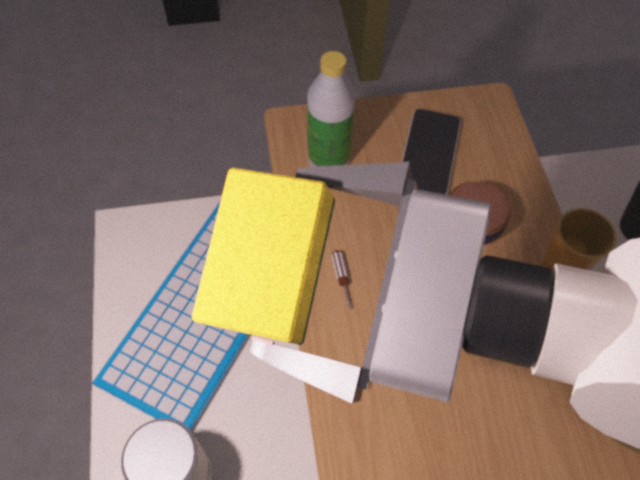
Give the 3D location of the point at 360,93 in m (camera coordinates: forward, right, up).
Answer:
(1.948, 0.122, 0.441)

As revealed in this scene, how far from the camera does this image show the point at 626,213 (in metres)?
0.86

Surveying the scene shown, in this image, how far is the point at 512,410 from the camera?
75.6 centimetres

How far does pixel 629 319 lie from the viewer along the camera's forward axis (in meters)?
0.35

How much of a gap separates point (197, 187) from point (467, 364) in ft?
3.77

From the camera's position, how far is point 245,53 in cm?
202.4

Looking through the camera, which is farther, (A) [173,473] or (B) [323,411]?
(B) [323,411]

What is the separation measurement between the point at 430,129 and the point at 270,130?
0.776ft

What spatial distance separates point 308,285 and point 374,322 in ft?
0.17

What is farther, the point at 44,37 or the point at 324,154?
the point at 44,37

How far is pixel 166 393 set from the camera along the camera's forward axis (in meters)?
0.74

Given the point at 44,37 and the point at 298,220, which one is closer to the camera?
the point at 298,220

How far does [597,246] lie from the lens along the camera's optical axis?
794 millimetres

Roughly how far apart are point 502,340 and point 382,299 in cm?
7.5

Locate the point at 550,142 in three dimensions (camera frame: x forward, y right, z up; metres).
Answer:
(1.865, 0.664, 0.281)

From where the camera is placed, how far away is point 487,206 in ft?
1.29

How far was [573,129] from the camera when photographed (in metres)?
1.89
